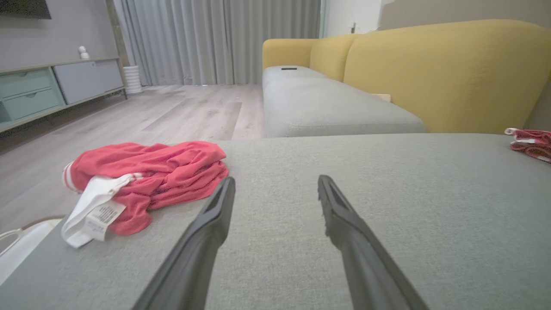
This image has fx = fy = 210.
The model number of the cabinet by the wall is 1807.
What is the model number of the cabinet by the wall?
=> Model number 1807
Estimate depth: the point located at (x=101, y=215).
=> 234 millimeters
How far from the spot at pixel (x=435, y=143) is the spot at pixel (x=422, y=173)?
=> 176 millimeters
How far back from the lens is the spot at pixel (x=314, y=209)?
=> 276 millimeters
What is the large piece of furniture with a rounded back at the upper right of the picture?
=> It is a sofa with a yellow back and a grey seat.
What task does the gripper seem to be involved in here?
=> It seems to be getting ready to pick up or tidy crumpled clothes on a sofa.
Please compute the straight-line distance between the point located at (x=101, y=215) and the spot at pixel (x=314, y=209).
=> 255 millimeters
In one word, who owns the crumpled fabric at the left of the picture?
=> Unknown
